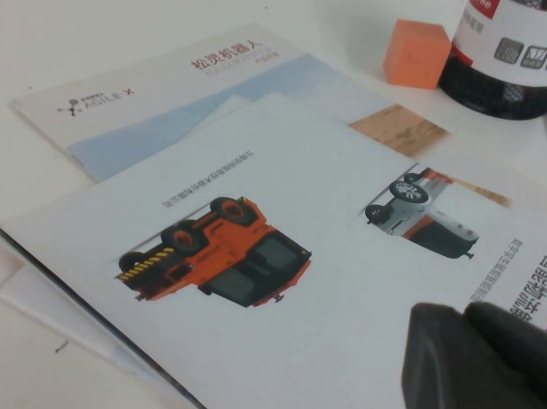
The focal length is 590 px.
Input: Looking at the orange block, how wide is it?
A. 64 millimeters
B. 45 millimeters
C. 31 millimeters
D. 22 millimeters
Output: B. 45 millimeters
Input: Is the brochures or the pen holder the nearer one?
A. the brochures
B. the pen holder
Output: A. the brochures
